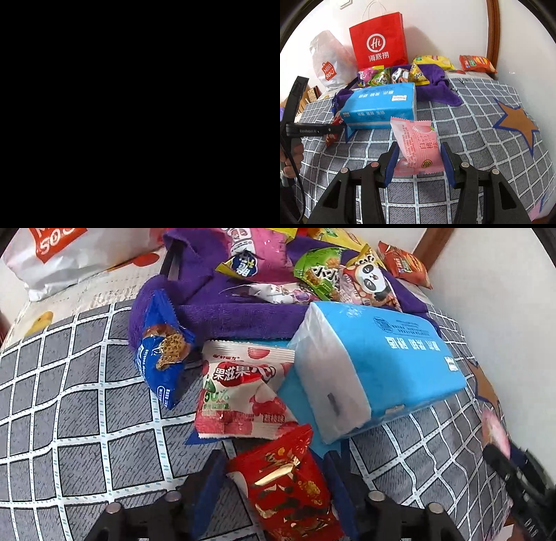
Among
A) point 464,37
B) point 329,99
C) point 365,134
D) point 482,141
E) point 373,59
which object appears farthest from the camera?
point 464,37

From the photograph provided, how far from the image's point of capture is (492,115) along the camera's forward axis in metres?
0.208

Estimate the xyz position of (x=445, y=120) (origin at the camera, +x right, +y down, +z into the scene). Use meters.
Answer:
(0.052, 0.007, 0.211)

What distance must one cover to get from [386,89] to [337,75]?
387 mm

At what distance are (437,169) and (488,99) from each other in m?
0.252

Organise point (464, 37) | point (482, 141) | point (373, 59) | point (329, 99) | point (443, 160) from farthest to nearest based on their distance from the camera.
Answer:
point (464, 37) → point (373, 59) → point (329, 99) → point (482, 141) → point (443, 160)

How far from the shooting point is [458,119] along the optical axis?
208 millimetres

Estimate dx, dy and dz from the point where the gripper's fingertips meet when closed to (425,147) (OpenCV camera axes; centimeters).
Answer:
(0.4, -0.7, -2.8)

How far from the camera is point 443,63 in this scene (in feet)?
1.321

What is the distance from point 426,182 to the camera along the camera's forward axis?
0.125 metres

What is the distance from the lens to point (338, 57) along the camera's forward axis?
31.4cm

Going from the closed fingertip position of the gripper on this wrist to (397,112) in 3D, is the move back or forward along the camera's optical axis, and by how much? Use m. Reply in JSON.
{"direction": "forward", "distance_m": 0.042}

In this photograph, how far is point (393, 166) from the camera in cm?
8.6

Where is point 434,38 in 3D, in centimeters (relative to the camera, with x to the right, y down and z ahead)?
(7.0, -39.7, 42.7)

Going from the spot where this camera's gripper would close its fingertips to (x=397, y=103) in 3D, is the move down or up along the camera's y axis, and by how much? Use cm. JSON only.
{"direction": "up", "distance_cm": 5.9}

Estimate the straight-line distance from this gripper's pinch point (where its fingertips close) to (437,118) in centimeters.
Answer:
10.0

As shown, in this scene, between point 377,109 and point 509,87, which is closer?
point 377,109

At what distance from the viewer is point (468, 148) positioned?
16.0 cm

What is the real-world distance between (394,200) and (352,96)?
216 mm

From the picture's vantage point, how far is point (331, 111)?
26.9cm

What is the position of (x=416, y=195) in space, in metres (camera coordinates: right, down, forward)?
(-0.005, 0.105, 0.115)

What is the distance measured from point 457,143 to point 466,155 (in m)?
0.026

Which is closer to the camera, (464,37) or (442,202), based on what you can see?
(442,202)

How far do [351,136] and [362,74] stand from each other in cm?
21.2

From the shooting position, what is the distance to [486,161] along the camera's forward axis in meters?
0.134

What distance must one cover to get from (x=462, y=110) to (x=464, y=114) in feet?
0.042
